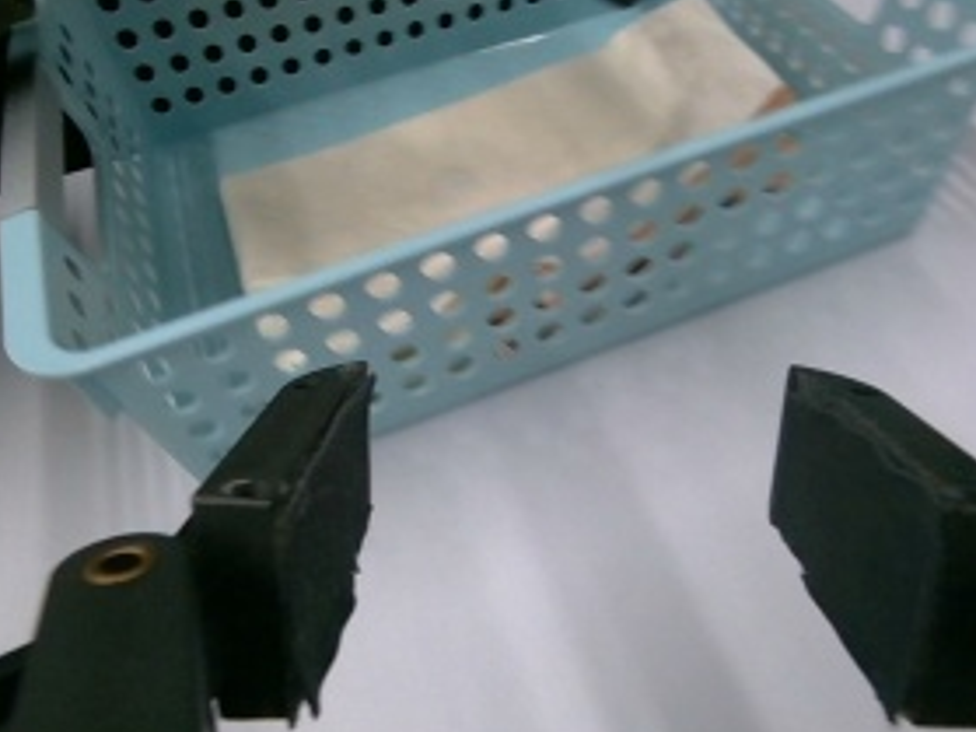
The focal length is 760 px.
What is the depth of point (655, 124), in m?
0.33
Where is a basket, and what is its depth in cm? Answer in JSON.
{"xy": [173, 54], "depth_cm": 32.1}
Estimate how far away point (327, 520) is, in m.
0.08
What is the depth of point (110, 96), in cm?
31.4
